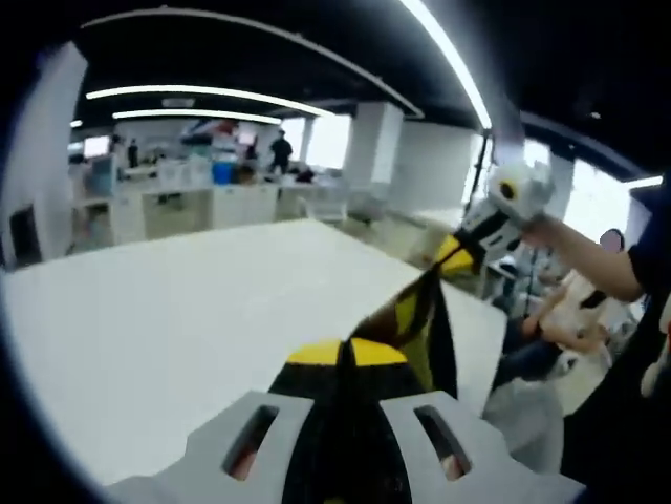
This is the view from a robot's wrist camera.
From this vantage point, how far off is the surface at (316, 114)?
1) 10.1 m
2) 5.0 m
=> 2)
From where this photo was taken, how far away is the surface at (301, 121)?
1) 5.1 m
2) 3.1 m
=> 1)
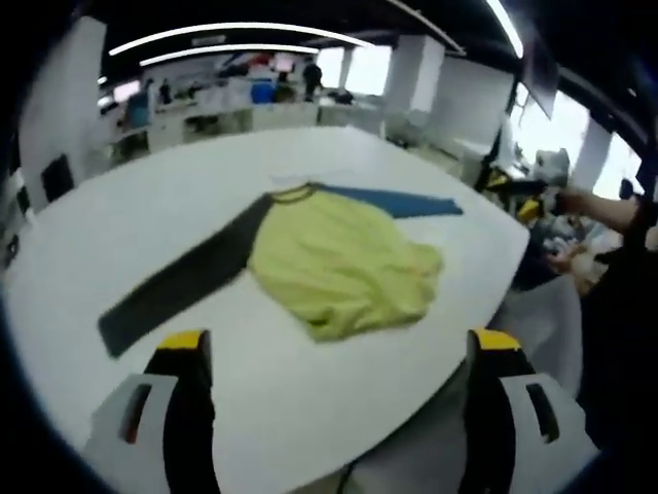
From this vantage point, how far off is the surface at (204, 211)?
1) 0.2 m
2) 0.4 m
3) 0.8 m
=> 2)
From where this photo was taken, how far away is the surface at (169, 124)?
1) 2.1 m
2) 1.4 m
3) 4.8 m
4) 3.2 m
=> 2)
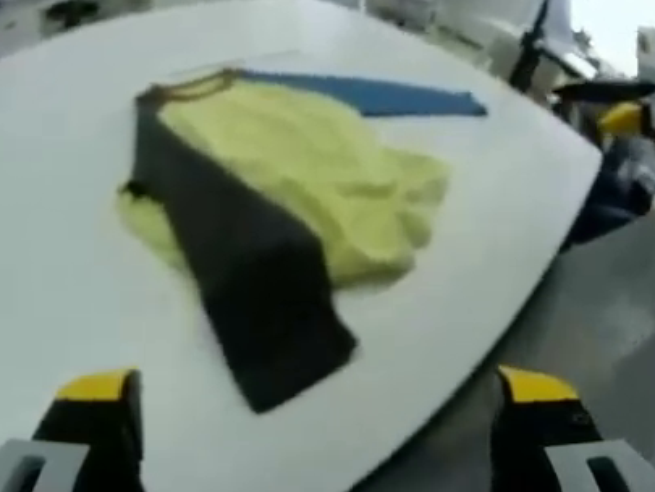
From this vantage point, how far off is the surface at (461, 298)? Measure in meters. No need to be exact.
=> 0.3 m
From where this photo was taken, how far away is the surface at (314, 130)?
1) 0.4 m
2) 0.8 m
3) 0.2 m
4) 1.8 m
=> 1)
